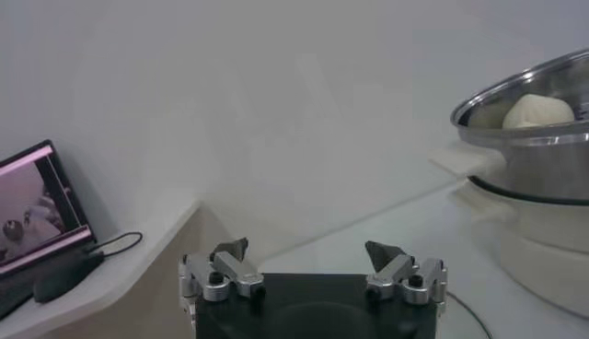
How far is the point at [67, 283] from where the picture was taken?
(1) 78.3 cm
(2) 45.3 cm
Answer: 2
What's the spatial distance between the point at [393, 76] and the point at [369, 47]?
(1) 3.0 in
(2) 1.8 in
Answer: 1
